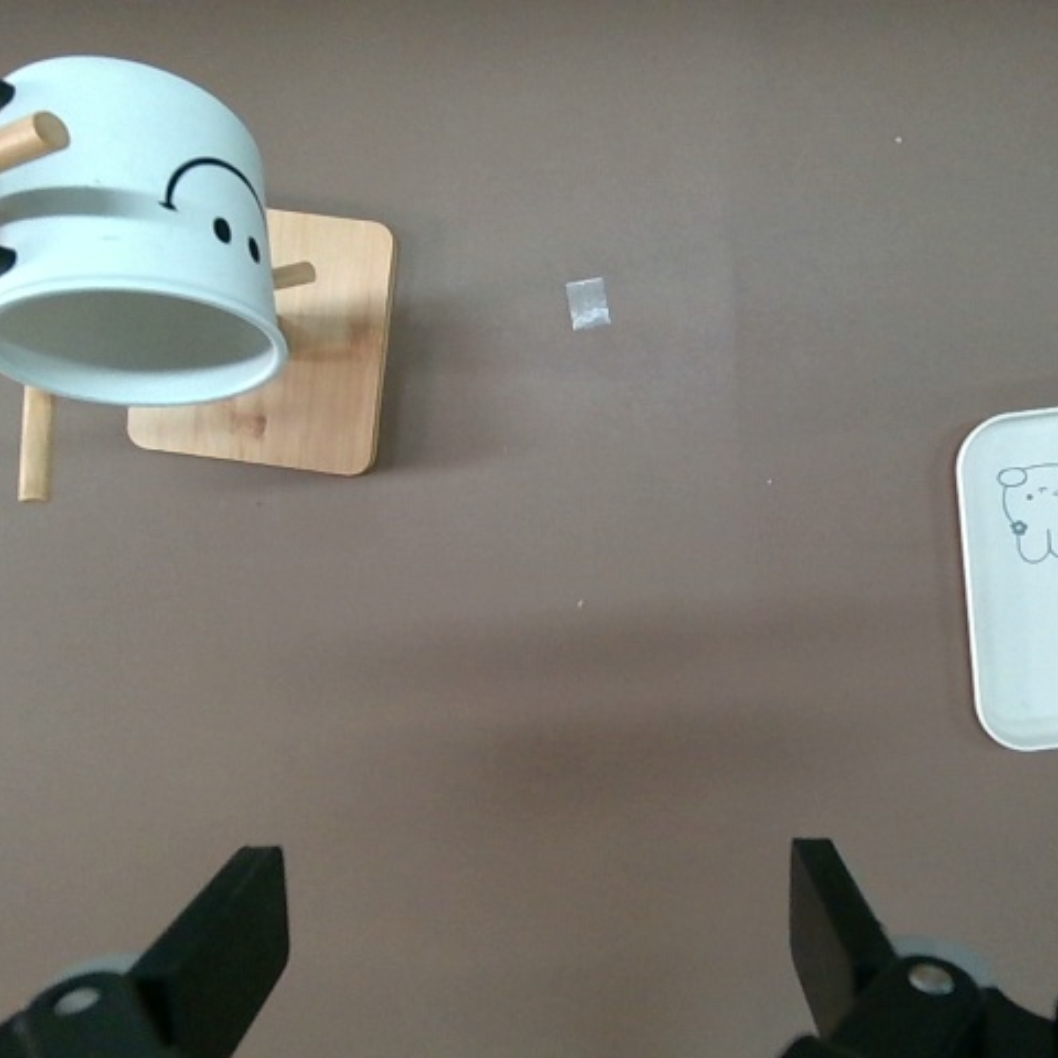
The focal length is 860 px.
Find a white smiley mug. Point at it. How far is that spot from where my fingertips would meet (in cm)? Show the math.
Where the fingertips would meet: at (544, 861), depth: about 16.4 cm
White smiley mug: at (122, 258), depth: about 25.9 cm
Forward = object depth - fingertip depth = 25.9 - 16.4 = 9.5 cm
Right of the fingertips: about -13.5 cm
Down from the fingertips: about -14.8 cm
Distance = sqrt(forward^2 + right^2 + down^2) = sqrt(9.5^2 + (-13.5)^2 + (-14.8)^2) = 22.2 cm
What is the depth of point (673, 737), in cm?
56.6
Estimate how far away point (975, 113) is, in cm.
52.0
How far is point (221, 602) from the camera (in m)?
0.568
